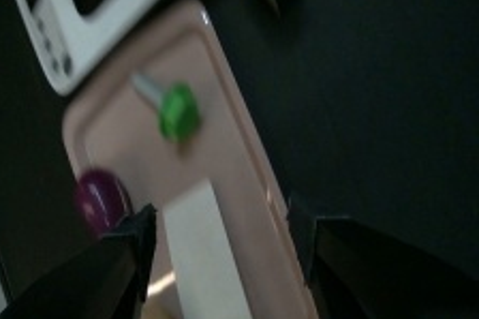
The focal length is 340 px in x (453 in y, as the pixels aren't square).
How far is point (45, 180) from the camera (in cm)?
30.1
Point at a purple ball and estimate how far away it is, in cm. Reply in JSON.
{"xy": [99, 198], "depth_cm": 24.8}
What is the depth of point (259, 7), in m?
0.240
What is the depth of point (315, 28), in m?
0.228
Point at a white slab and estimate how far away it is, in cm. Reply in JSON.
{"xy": [210, 290], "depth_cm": 24.1}
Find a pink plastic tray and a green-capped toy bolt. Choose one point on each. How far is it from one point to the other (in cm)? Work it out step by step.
Pink plastic tray: at (255, 161), depth ≈ 23.7 cm
Green-capped toy bolt: at (180, 112), depth ≈ 23.0 cm
Gap in the image plane ≈ 5.8 cm
Depth gap = 23.7 - 23.0 = 0.7 cm
Total distance = √(gap in the image plane² + depth gap²) = √(5.8² + 0.7²) = 5.8 cm
